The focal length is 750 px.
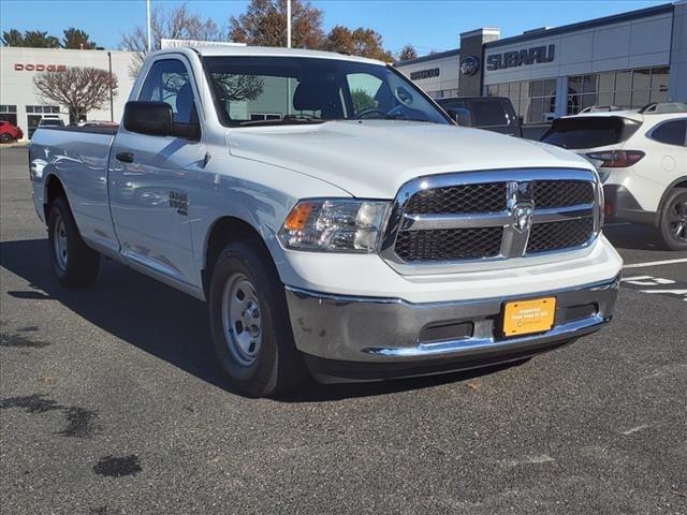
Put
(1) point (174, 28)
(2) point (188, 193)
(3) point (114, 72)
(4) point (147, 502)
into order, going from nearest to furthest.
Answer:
(4) point (147, 502) < (2) point (188, 193) < (1) point (174, 28) < (3) point (114, 72)

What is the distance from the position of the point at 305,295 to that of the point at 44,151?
15.5 ft

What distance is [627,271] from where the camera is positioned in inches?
312

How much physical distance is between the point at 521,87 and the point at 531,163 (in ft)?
108

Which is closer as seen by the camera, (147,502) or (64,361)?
(147,502)

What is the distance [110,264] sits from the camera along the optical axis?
8.30 metres

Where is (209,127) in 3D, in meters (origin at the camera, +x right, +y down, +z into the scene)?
(-0.82, -0.80, 4.55)

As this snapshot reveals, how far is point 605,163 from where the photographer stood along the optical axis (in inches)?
357

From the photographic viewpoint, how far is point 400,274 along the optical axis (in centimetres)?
351

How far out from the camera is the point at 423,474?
328 cm

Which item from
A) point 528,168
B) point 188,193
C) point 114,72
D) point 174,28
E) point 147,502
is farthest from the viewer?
point 114,72

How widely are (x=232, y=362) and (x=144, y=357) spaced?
0.99m

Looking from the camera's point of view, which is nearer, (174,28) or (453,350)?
(453,350)

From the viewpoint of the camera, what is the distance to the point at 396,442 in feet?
11.8

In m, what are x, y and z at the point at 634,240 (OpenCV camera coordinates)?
(3.99, -0.23, 10.21)

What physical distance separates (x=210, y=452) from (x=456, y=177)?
1755 mm

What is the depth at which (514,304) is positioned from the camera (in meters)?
3.64

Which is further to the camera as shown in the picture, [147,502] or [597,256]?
[597,256]

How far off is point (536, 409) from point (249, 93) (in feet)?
8.81

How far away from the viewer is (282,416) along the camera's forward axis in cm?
394

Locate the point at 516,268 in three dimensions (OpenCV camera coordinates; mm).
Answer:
(872, 57, 3748)

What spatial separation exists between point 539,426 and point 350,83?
2.87 metres

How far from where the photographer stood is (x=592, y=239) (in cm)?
416
